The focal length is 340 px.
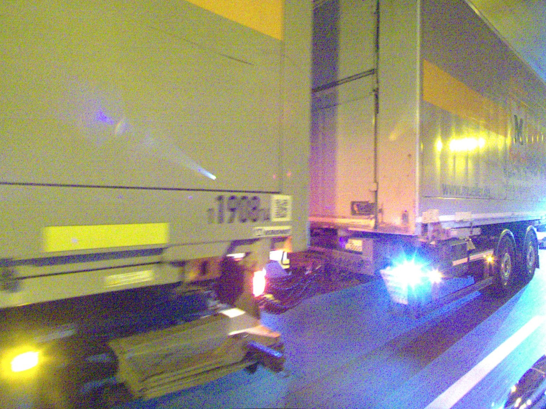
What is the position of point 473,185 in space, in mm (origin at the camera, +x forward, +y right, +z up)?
(4273, 2509, 224)

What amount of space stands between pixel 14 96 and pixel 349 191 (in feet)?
10.7

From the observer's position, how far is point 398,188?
3447 millimetres

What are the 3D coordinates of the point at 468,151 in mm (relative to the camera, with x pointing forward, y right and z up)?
(4142, 2375, 622)

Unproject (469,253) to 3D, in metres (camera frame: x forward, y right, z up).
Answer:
(5.19, 2.98, -0.71)

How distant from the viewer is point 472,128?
13.9 ft

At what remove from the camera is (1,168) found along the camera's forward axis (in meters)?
1.16

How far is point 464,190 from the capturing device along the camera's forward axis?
4.05 m

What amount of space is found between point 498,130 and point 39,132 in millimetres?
5660

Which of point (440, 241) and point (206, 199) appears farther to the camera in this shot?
point (440, 241)

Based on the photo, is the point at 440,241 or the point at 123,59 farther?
the point at 440,241

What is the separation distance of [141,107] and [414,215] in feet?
9.12

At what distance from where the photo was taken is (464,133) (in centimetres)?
409

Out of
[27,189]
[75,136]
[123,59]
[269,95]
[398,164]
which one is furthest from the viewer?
[398,164]

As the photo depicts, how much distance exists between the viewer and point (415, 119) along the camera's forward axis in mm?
3314

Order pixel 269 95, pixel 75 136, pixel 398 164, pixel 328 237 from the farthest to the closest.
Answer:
pixel 328 237, pixel 398 164, pixel 269 95, pixel 75 136

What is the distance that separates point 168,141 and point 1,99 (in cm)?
60

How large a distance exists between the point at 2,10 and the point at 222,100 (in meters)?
0.96

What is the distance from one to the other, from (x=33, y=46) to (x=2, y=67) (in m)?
0.12

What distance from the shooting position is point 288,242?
4844 millimetres

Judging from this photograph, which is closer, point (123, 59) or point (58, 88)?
point (58, 88)

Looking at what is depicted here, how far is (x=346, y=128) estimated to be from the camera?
3908 millimetres

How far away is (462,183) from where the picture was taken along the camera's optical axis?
4017 mm
